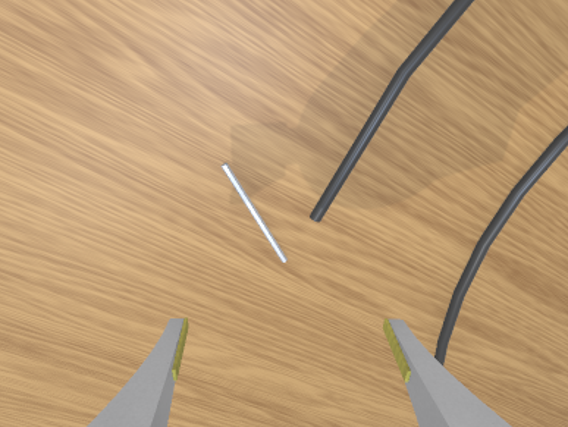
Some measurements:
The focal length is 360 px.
Q: Could you check if pixel (52, 263) is closer to the camera than 25 centimetres? (Y/N)
A: Y
Q: What distance is pixel (97, 234) from the camera at? A rough figure will do. Don't use digits.
A: sixteen centimetres
Q: Judging from the image, how far is pixel (336, 275) from pixel (558, 173)? A rough figure will do. Don't use digits.
A: eleven centimetres
Q: how far behind pixel (333, 144), depth-wise, is pixel (558, 173)? A rough figure will do. Don't use digits.
A: three centimetres
Q: Is pixel (28, 376) or is pixel (467, 135) the farther one from the camera?
A: pixel (28, 376)
Q: From pixel (97, 234), how far is pixel (467, 135)? A rough figure will do. Don't use digits.
A: seventeen centimetres
